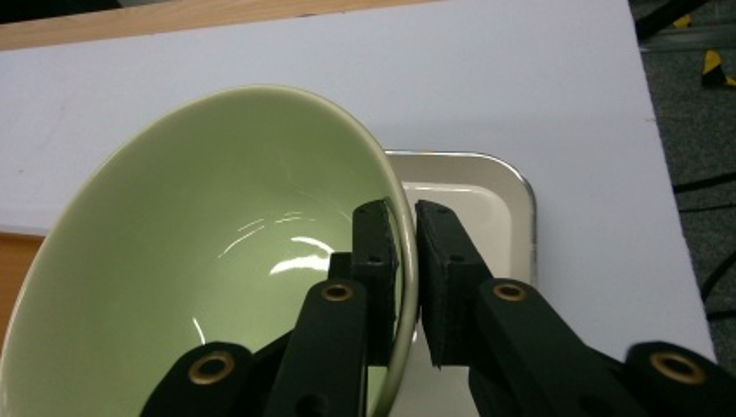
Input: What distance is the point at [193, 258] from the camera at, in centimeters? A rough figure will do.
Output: 14 cm
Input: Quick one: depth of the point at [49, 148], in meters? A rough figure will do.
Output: 0.31 m
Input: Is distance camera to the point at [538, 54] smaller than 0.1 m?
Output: No
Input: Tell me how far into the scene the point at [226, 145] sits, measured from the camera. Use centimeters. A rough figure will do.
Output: 12 cm
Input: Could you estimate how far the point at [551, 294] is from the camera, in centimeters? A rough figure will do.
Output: 16 cm
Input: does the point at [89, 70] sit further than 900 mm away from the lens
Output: No
